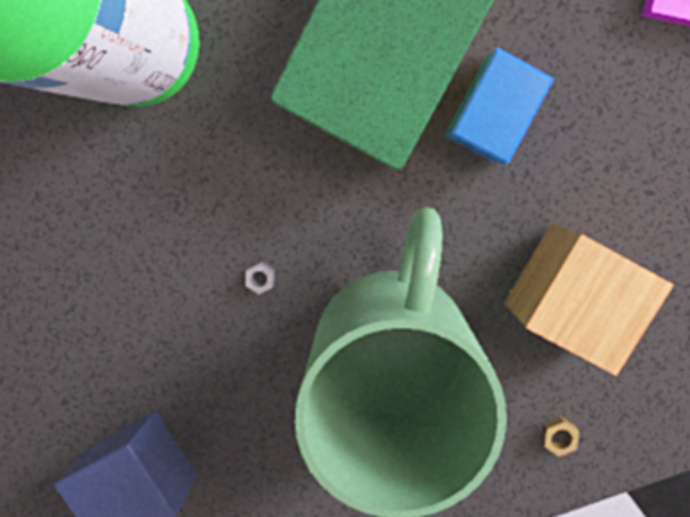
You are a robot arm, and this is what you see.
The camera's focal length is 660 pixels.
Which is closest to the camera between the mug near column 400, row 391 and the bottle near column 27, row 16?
the bottle
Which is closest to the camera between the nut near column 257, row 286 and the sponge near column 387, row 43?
the sponge
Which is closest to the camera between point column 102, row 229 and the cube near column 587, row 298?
the cube near column 587, row 298
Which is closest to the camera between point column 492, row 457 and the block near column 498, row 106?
point column 492, row 457
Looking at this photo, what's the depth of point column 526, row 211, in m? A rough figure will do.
0.32 metres
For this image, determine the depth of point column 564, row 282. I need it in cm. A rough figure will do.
28 centimetres
